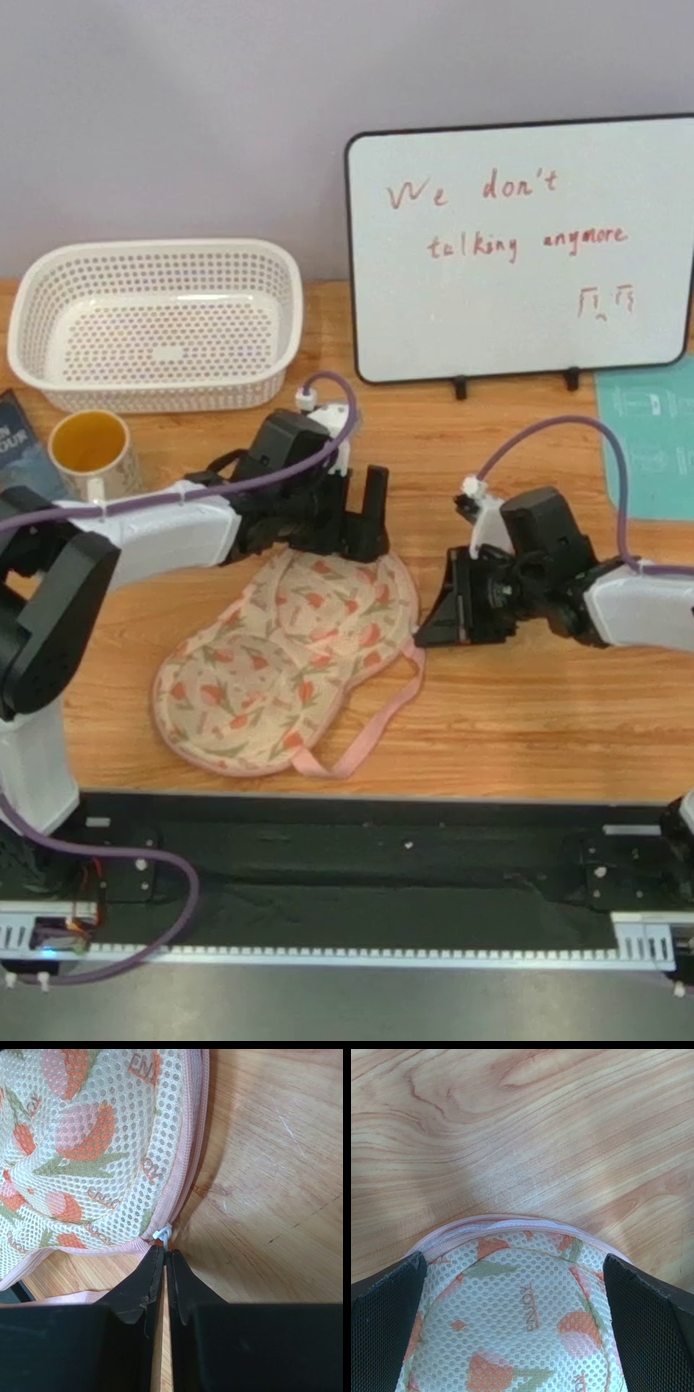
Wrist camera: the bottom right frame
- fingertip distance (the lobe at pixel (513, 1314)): 0.025 metres
